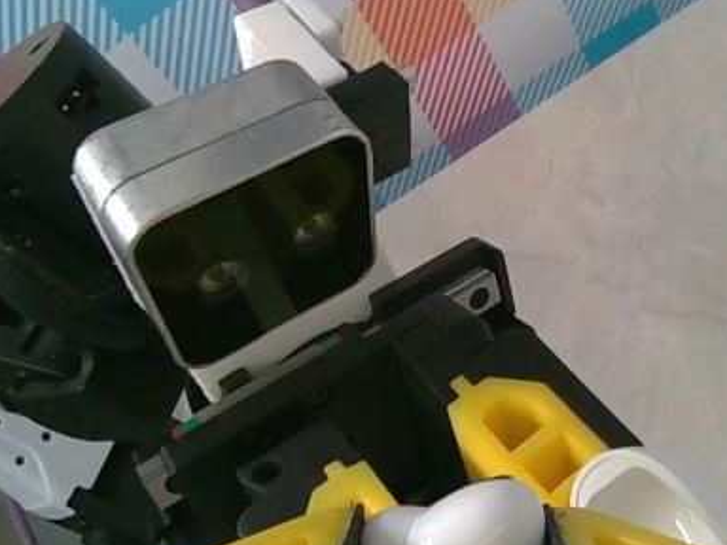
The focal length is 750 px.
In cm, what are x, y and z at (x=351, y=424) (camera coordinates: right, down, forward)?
(-0.2, 3.3, 16.2)

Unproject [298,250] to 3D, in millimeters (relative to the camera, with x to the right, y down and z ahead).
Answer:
(-11, -4, 130)

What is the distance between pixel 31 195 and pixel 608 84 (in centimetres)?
58.9

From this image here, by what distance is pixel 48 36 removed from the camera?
0.640 ft

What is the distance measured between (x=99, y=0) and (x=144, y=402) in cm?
45.4

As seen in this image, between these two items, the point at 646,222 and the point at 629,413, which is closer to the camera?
the point at 629,413

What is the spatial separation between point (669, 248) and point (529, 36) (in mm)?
307

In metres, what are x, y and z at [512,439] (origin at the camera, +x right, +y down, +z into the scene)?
(0.030, 0.034, 0.147)

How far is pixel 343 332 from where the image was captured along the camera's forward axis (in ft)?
0.552

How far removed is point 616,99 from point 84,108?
56.3 cm

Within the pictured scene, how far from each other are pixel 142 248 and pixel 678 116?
583mm

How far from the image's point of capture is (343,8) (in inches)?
26.28

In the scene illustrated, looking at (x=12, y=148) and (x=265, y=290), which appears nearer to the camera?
(x=265, y=290)

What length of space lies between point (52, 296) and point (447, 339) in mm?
102

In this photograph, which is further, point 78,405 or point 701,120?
point 701,120

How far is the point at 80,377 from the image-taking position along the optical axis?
26.1 centimetres

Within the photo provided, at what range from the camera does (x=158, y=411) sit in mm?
277

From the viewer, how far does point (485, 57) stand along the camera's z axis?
73.2 cm

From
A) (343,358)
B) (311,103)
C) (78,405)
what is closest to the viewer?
(311,103)

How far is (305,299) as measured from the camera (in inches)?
5.57

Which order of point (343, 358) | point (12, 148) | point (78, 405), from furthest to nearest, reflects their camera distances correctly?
1. point (78, 405)
2. point (12, 148)
3. point (343, 358)

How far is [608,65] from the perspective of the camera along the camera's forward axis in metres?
0.686

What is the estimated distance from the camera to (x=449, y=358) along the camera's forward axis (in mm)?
153
